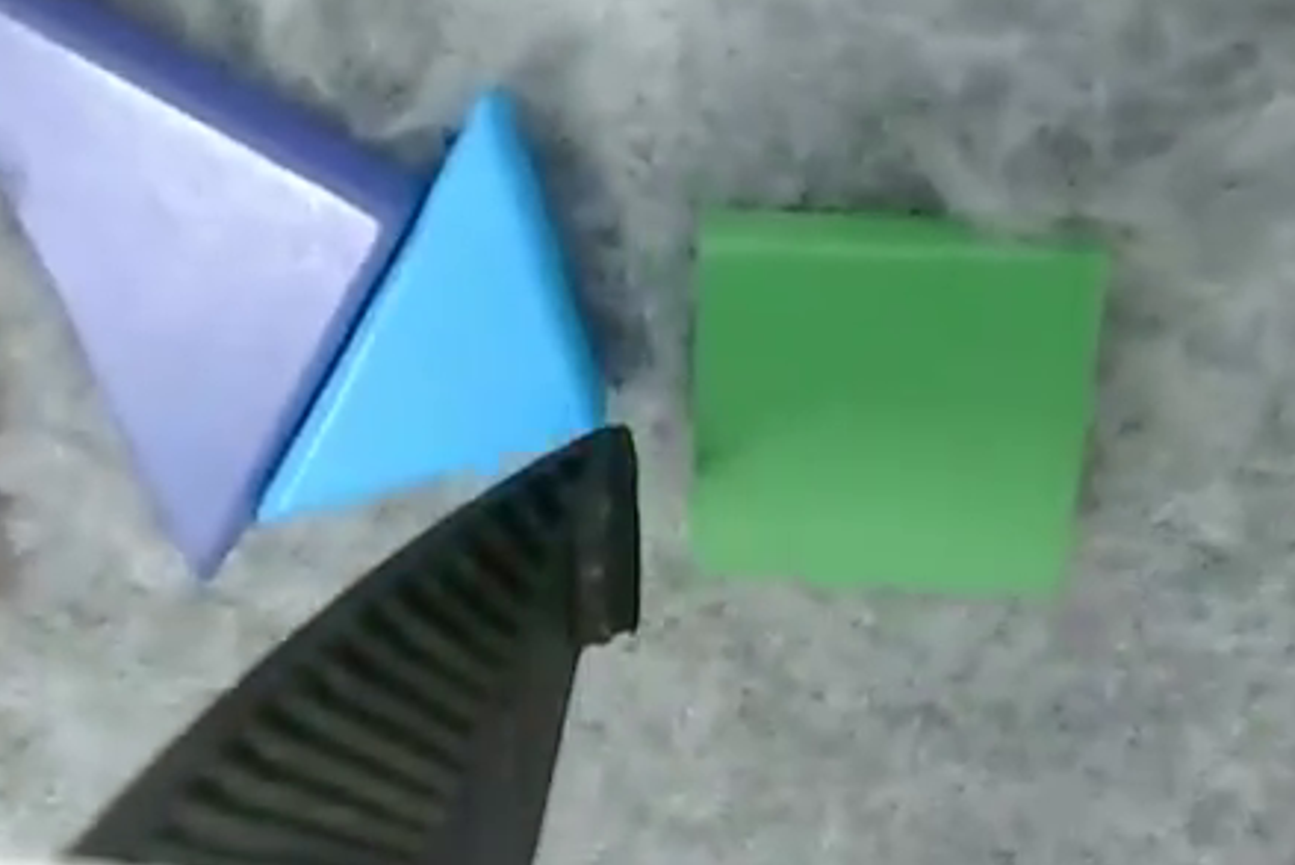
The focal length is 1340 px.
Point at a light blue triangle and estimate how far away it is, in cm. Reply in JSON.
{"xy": [449, 349], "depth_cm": 12.3}
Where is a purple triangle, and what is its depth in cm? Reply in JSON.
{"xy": [154, 237], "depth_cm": 11.9}
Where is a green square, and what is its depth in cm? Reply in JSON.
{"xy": [889, 400], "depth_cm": 12.4}
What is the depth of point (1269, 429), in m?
0.13
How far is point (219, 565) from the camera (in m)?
0.14
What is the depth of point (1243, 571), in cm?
14.0
